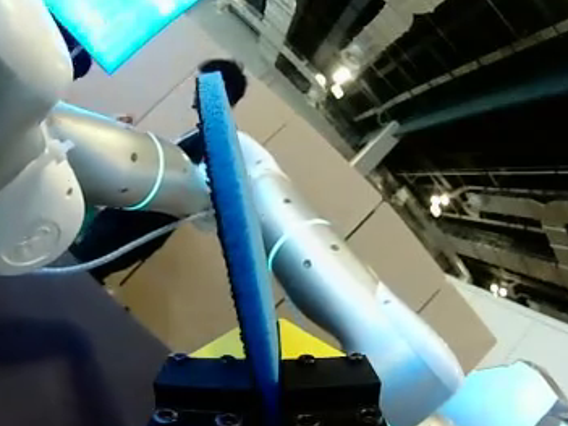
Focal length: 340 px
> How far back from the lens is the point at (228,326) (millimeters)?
about 2143 mm
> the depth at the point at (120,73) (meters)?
about 2.165 m
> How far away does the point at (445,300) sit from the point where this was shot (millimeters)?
about 2146 mm
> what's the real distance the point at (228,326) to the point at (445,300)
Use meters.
about 1.484 m
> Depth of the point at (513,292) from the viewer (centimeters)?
about 719.1 cm
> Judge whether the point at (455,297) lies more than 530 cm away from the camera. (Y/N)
N
